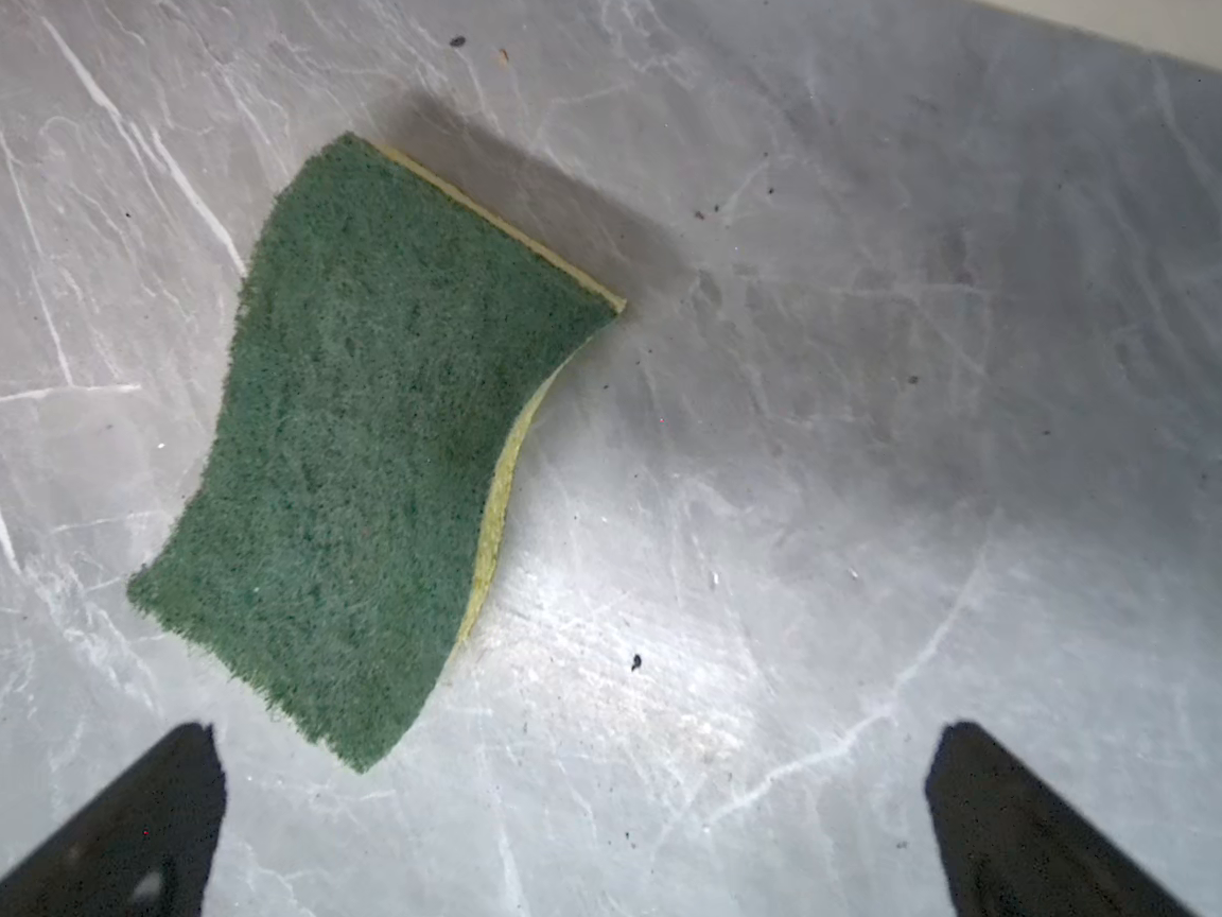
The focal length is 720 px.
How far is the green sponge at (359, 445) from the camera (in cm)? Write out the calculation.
Actual size ≈ 11.1 cm
Opposite edges: (248, 681), (473, 204)
Apparent size = √((473 − 248)² + (681 − 204)²) = 527 px
Depth = focal length × actual size ÷ apparent size = 720 × 11.1 ÷ 527 = 15.2 cm
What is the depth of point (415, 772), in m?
0.18
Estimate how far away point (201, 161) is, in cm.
17.8
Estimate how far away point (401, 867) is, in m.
0.18
